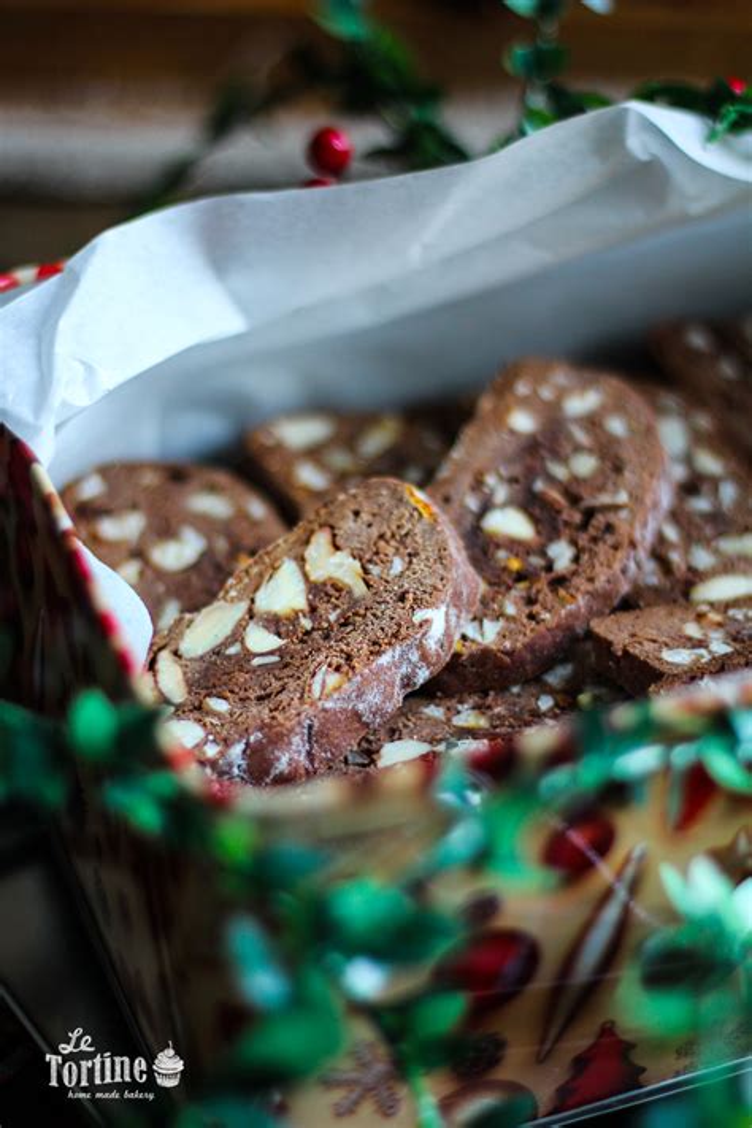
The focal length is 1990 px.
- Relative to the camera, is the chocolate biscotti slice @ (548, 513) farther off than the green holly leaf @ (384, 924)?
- yes
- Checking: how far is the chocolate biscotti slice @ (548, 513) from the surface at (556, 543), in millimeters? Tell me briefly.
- From the chocolate biscotti slice @ (548, 513) to the surface at (556, 543) it is 9 mm.
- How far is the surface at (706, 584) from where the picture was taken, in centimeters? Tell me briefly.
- The surface at (706, 584) lies at roughly 40.4 cm from the camera.
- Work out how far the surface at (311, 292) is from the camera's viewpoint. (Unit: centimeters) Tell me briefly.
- The camera is separated from the surface at (311, 292) by 41.0 cm.
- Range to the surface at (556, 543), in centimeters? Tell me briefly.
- From the lens, the surface at (556, 543) is about 40.1 cm away.
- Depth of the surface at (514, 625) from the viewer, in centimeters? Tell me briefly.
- The z-distance from the camera to the surface at (514, 625) is 38.1 cm.
